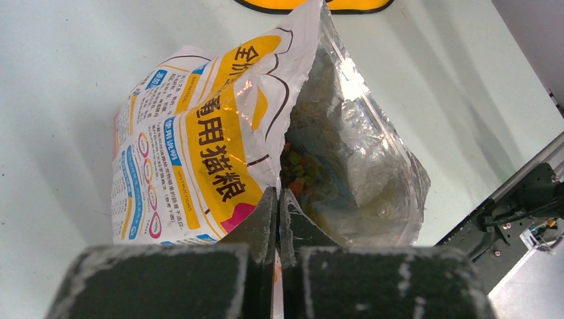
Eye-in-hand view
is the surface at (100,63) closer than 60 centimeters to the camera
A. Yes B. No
A
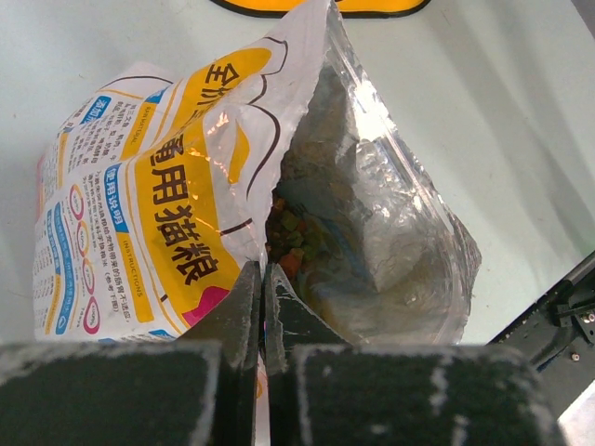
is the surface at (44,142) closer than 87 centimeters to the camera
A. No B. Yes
B
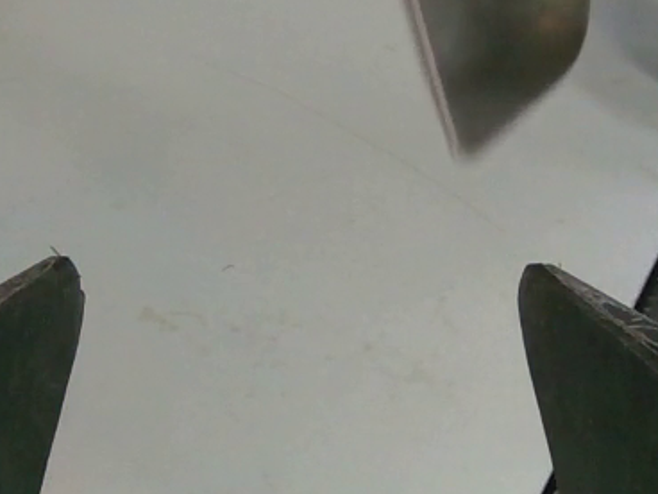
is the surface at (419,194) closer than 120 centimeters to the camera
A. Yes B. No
A
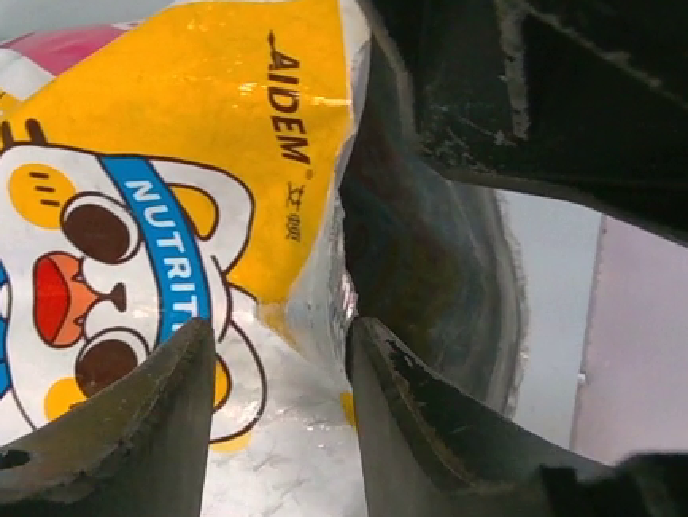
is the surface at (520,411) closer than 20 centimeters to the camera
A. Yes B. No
B
